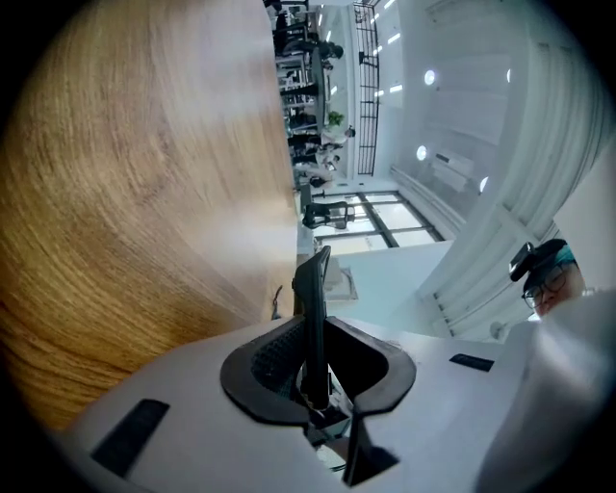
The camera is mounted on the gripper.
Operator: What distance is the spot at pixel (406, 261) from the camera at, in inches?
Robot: roughly 112.9in
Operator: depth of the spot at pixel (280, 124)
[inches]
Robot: roughly 19.1in
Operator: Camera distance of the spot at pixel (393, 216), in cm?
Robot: roughly 457.1cm
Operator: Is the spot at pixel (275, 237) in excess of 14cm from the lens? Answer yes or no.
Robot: yes
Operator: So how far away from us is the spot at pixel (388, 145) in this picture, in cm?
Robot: roughly 527.1cm
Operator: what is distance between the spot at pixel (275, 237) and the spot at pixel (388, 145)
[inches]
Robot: roughly 292.0in
